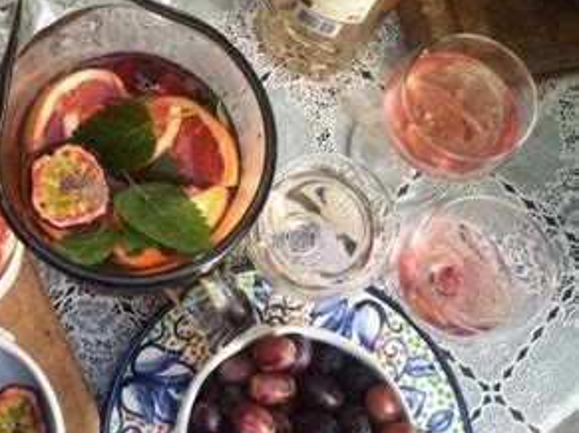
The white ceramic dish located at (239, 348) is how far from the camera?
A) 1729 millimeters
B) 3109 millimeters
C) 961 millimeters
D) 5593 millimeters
C
